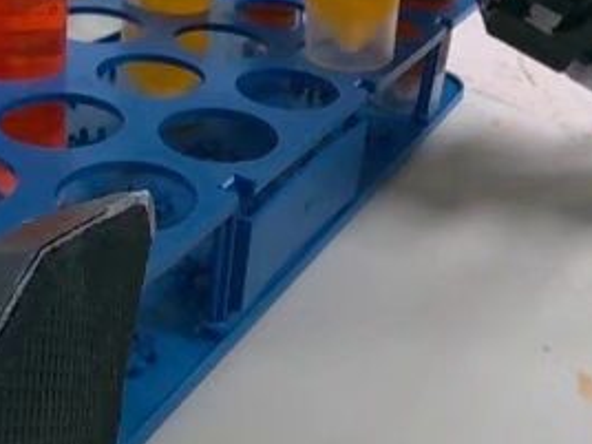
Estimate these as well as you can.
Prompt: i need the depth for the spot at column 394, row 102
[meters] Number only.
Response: 0.305

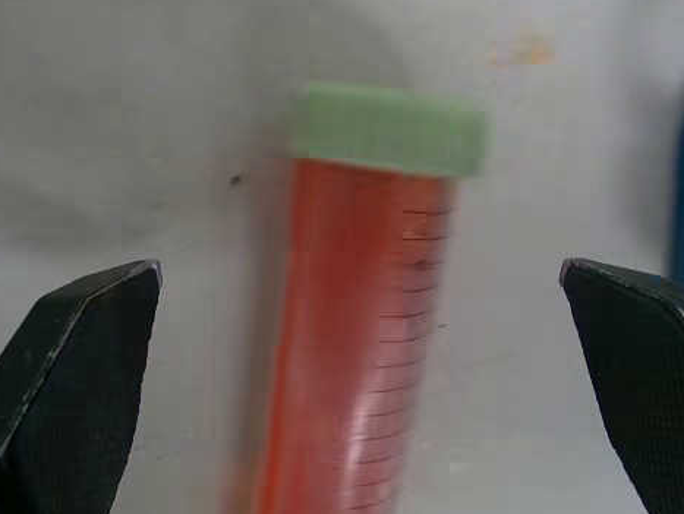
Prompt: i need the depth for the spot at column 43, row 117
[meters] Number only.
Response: 0.099

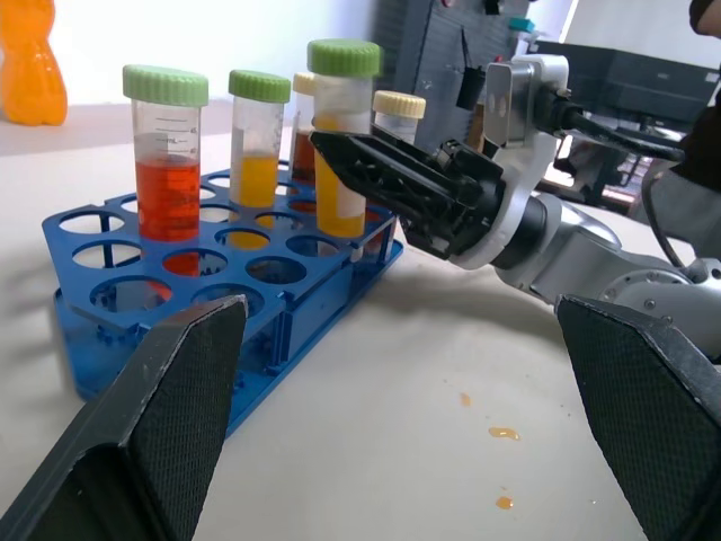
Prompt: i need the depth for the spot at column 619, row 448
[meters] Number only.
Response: 0.078

